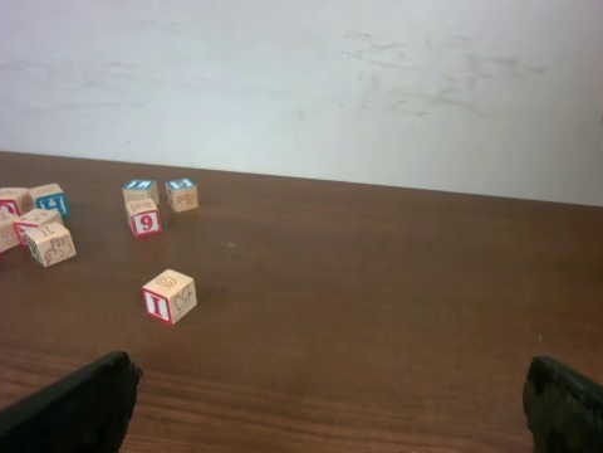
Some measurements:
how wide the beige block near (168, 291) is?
Approx. 4.5 cm
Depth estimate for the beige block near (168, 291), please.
Approx. 33.1 cm
